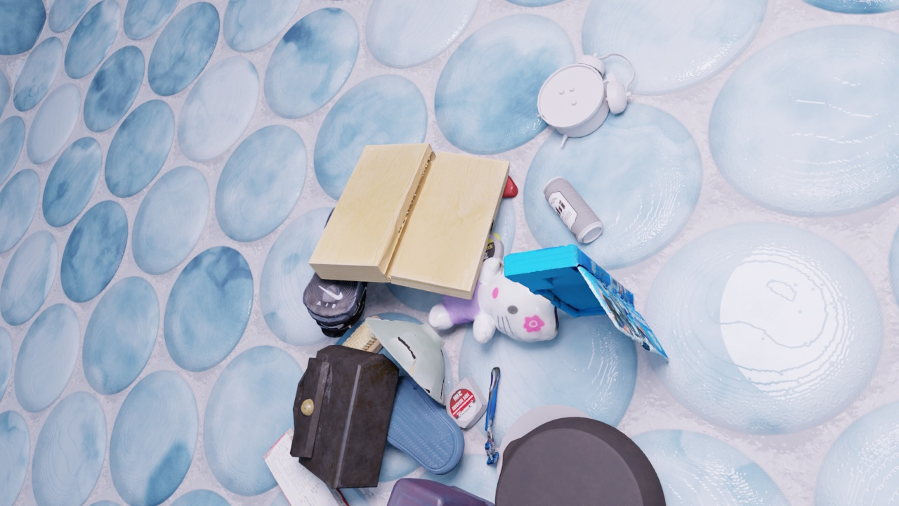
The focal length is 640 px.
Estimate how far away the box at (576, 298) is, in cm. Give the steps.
Opposite edges: (504, 257), (667, 355)
Real span across the view ≈ 23.5 cm
Apparent span = √((667 − 504)² + (355 − 257)²) = 190 px
Depth = focal length × real span ÷ apparent span = 640 × 23.5 ÷ 190 = 79.2 cm
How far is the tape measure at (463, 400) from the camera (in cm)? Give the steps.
Opposite edges: (451, 418), (479, 389)
Real span across the view ≈ 6.1 cm
Apparent span = √((479 − 451)² + (418 − 389)²) = 40 px
Depth = focal length × real span ÷ apparent span = 640 × 6.1 ÷ 40 = 97.6 cm
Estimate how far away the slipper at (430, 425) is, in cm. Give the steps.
Opposite edges: (393, 403), (459, 462)
Real span across the view ≈ 13.4 cm
Apparent span = √((459 − 393)² + (462 − 403)²) = 89 px
Depth = focal length × real span ÷ apparent span = 640 × 13.4 ÷ 89 = 96.4 cm
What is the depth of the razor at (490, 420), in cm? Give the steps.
Opposite edges: (493, 367), (491, 465)
Real span across the view ≈ 14.3 cm
Apparent span = √((493 − 491)² + (465 − 367)²) = 98 px
Depth = focal length × real span ÷ apparent span = 640 × 14.3 ÷ 98 = 93.4 cm
